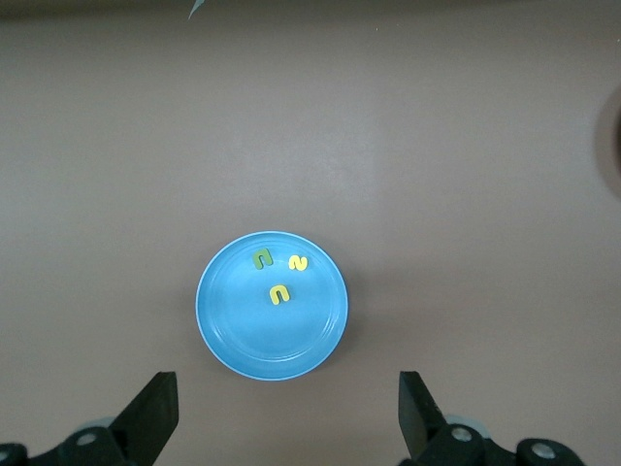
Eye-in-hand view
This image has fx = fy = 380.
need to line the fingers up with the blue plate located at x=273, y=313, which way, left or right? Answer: Left
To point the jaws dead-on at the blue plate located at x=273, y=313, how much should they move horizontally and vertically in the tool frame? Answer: Left 4.5 centimetres; down 7.1 centimetres
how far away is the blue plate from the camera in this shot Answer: 51.1 centimetres
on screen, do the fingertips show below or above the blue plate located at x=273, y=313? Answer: Below
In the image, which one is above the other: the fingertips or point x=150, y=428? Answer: The fingertips
